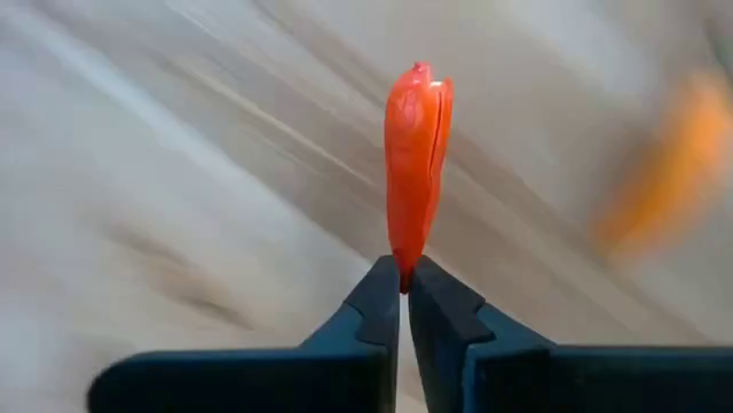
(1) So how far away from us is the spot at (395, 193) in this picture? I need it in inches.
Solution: Roughly 3.8 inches.
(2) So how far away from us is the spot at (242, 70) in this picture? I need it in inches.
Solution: Roughly 4.8 inches.
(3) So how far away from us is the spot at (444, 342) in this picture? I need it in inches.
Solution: Roughly 2.8 inches.
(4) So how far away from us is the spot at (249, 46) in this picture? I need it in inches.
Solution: Roughly 4.7 inches.
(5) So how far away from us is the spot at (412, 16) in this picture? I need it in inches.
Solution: Roughly 4.4 inches.
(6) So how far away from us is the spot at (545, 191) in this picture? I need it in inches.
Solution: Roughly 4.7 inches.
